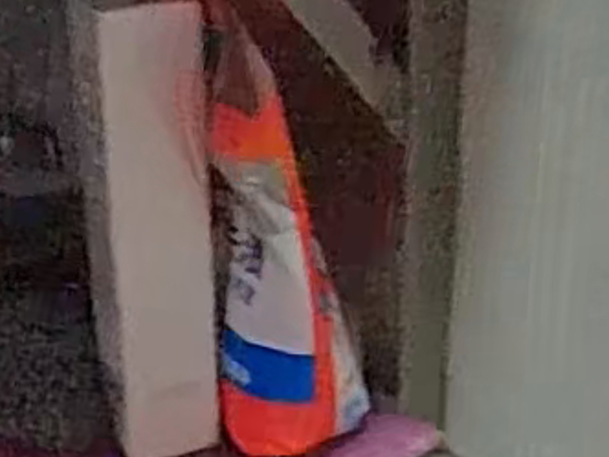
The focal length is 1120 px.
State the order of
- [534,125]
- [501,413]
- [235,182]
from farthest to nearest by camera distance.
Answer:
1. [501,413]
2. [534,125]
3. [235,182]

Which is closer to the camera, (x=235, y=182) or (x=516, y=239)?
(x=235, y=182)

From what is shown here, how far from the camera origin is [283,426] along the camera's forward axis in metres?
0.477

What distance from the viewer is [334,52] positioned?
0.446 meters

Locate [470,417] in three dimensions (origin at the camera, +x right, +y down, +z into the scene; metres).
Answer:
(0.080, 0.091, 0.545)

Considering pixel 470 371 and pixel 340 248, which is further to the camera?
pixel 470 371

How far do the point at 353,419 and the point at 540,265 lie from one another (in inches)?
4.18

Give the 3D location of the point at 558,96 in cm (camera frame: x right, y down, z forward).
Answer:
(10.4, -5.4, 46.4)

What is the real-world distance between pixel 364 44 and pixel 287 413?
0.513 feet

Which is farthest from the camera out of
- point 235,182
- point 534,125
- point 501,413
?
point 501,413

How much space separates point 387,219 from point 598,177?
91 mm

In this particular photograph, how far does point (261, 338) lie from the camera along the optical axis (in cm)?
46.2

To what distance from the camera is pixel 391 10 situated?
45.4 centimetres

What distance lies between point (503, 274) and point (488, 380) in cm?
5.6

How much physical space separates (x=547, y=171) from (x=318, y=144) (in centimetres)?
10.0

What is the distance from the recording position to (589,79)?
45.4 cm

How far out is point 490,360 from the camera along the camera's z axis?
53.0cm

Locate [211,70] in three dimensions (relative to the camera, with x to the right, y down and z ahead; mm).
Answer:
(-35, -60, 430)

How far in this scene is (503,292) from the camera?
20.30 inches

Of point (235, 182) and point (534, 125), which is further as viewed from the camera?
point (534, 125)

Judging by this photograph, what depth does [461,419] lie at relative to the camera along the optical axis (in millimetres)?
549

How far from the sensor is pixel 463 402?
21.53 inches

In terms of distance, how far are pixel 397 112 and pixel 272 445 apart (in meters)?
0.152
